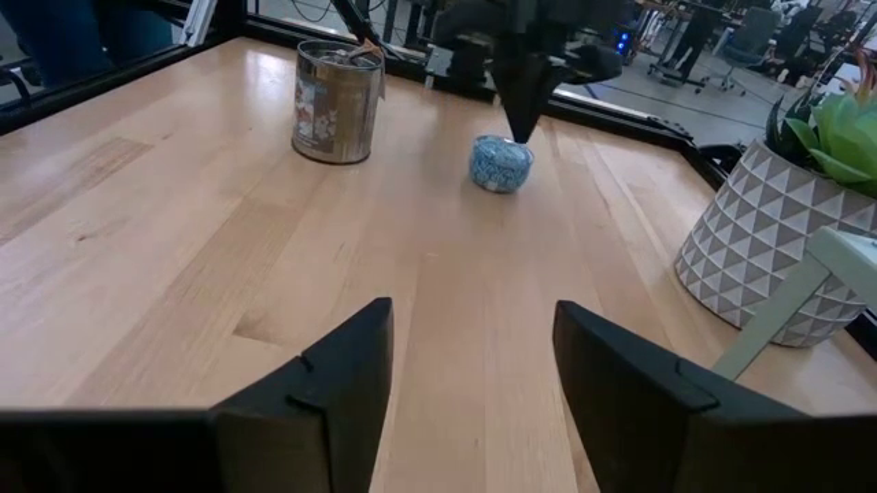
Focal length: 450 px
Prompt: Please work out how wide the blue patterned candle is.
Response: 2.3 inches.

